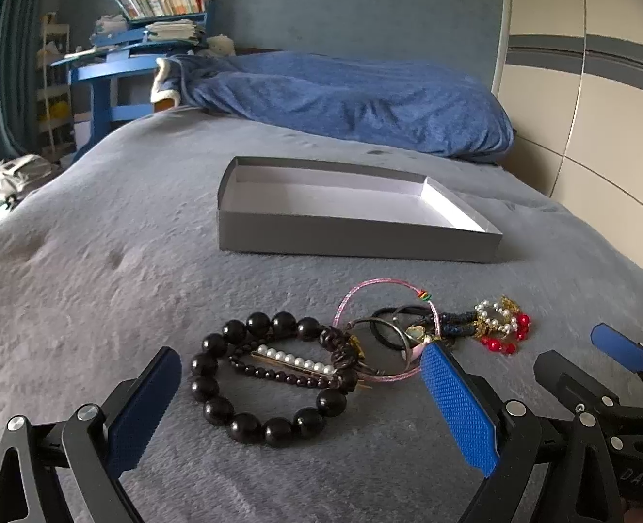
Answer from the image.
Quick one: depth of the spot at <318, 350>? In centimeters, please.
16.8
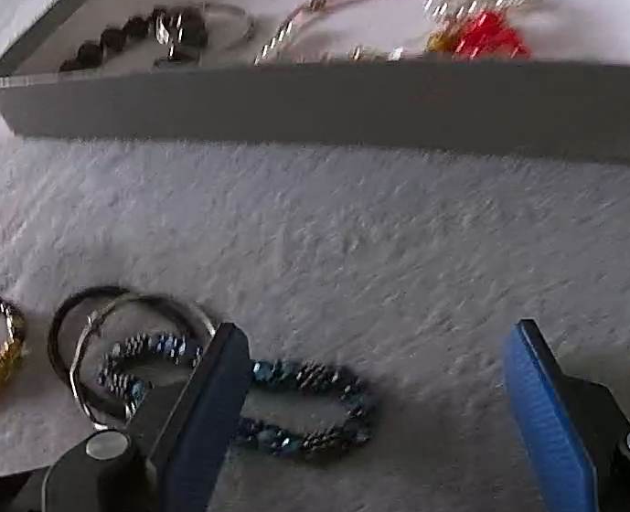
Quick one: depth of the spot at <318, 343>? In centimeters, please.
14.3
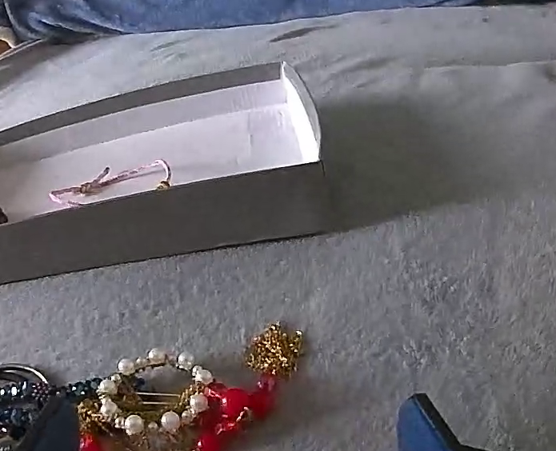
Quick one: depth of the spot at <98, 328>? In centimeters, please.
19.9
